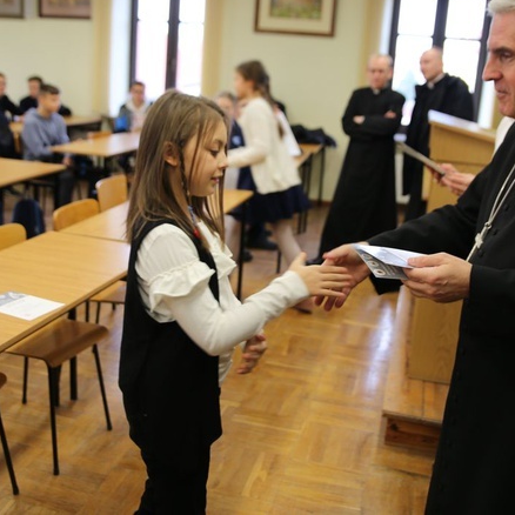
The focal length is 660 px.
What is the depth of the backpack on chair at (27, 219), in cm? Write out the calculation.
Opposite edges: (28, 197), (28, 238)
Actual span ≈ 25.4 cm
Span in pixels = 238 - 197 = 41 px
Distance from the camera = focal length · actual span / span in pixels = 660 · 25.4 / 41 = 408.9 cm
